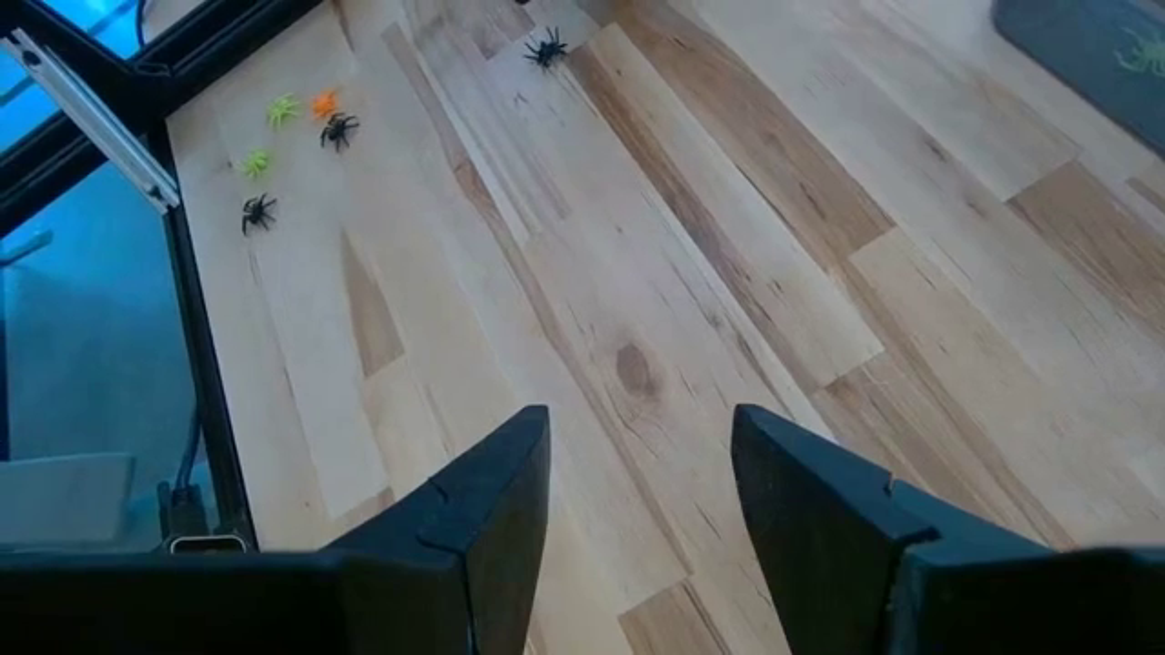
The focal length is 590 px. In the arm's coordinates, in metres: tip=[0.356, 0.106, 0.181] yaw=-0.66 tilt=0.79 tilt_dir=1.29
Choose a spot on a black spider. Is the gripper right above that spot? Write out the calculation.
Black spider: pixel (552, 48)
Spot straight below the gripper: (759, 503)
Error right in the image ≈ -0.112 m
Error up in the image ≈ 0.306 m
Image right, in the arm's axes = (cos(yaw), sin(yaw)) = (cos(-0.66), sin(-0.66)) = (0.790, -0.613)
Image up, in the arm's axes = (-sin(yaw), cos(yaw)) = (0.613, 0.790)
Move = error right × image right + error up × image up = -0.112 × (0.790, -0.613) + 0.306 × (0.613, 0.790) = (0.099, 0.310) m
New position = tip + move = (0.356, 0.106) + (0.099, 0.310) = (0.455, 0.416) m
Length of the move = √(0.099² + 0.310²) = 0.325 m
Lined up (within 0.02 m)? 0.325 ≥ 0.02, so no
